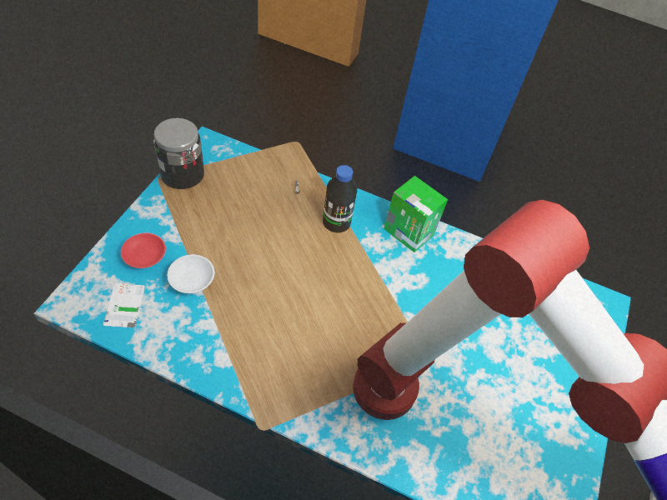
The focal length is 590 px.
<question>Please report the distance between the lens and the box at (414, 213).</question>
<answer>110.2 cm.</answer>
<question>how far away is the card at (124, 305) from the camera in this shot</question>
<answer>104.5 cm.</answer>
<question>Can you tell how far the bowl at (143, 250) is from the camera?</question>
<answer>111.3 cm.</answer>
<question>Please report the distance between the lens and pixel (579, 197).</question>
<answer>249.5 cm.</answer>
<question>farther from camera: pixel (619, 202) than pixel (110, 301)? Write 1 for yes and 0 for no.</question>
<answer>1</answer>
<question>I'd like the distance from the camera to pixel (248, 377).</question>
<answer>98.8 cm.</answer>
